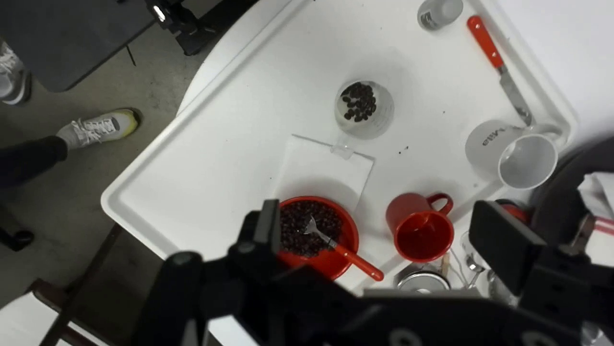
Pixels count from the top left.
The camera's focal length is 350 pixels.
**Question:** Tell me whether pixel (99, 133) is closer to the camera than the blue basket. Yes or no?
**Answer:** This photo doesn't show any blue basket.

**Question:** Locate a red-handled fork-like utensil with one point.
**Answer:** (356, 261)

